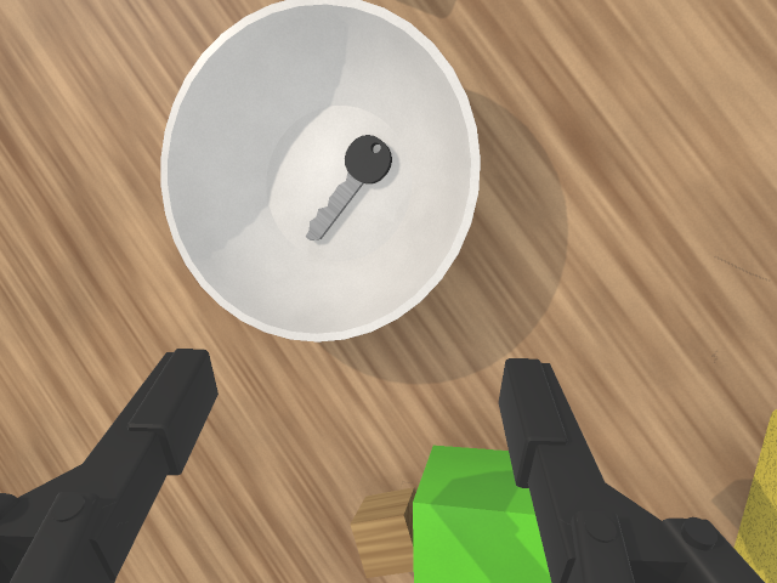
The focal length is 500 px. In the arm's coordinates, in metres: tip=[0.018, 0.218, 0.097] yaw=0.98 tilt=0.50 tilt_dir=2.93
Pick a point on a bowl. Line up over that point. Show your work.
Bowl: at (288, 162)
Where the gripper would land: (419, 320)
Error right in the picture ≈ -0.057 m
Error up in the picture ≈ 0.065 m
Picture right, in the arm's axes = (cos(yaw), sin(yaw)) = (cos(0.98), sin(0.98)) = (0.557, 0.830)
Picture up, in the arm's axes = (-sin(yaw), cos(yaw)) = (-0.830, 0.557)
Move = error right × picture right + error up × picture up = -0.057 × (0.557, 0.830) + 0.065 × (-0.830, 0.557) = (-0.086, -0.011) m
Target = tip + move = (0.018, 0.218) + (-0.086, -0.011) = (-0.068, 0.207) m
Length of the move = √((-0.086)² + (-0.011)²) = 0.087 m
Lined up before moving (within 0.02 m)? 0.087 ≥ 0.02, so no
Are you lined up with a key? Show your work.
Key: at (357, 175)
Where the gripper would land: (419, 320)
Error right in the picture ≈ -0.026 m
Error up in the picture ≈ 0.058 m
Picture right, in the arm's axes = (cos(yaw), sin(yaw)) = (cos(0.98), sin(0.98)) = (0.557, 0.830)
Picture up, in the arm's axes = (-sin(yaw), cos(yaw)) = (-0.830, 0.557)
Move = error right × picture right + error up × picture up = -0.026 × (0.557, 0.830) + 0.058 × (-0.830, 0.557) = (-0.063, 0.011) m
Target = tip + move = (0.018, 0.218) + (-0.063, 0.011) = (-0.045, 0.229) m
Length of the move = √((-0.063)² + 0.011²) = 0.064 m
Lined up (within 0.02 m)? 0.064 ≥ 0.02, so no
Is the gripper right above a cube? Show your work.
Cube: at (475, 521)
Where the gripper would land: (419, 320)
Error right in the picture ≈ 0.027 m
Error up in the picture ≈ -0.057 m
Picture right, in the arm's axes = (cos(yaw), sin(yaw)) = (cos(0.98), sin(0.98)) = (0.557, 0.830)
Picture up, in the arm's axes = (-sin(yaw), cos(yaw)) = (-0.830, 0.557)
Move = error right × picture right + error up × picture up = 0.027 × (0.557, 0.830) + (-0.057) × (-0.830, 0.557) = (0.062, -0.009) m
Target = tip + move = (0.018, 0.218) + (0.062, -0.009) = (0.080, 0.209) m
Length of the move = √(0.062² + (-0.009)²) = 0.063 m
Lined up (within 0.02 m)? 0.063 ≥ 0.02, so no
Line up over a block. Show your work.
Block: at (385, 532)
Where the gripper would land: (419, 320)
Error right in the picture ≈ -0.008 m
Error up in the picture ≈ -0.080 m
Picture right, in the arm's axes = (cos(yaw), sin(yaw)) = (cos(0.98), sin(0.98)) = (0.557, 0.830)
Picture up, in the arm's axes = (-sin(yaw), cos(yaw)) = (-0.830, 0.557)
Move = error right × picture right + error up × picture up = -0.008 × (0.557, 0.830) + (-0.080) × (-0.830, 0.557) = (0.062, -0.051) m
Target = tip + move = (0.018, 0.218) + (0.062, -0.051) = (0.080, 0.167) m
Length of the move = √(0.062² + (-0.051)²) = 0.080 m
Lined up before moving (within 0.02 m)? 0.080 ≥ 0.02, so no
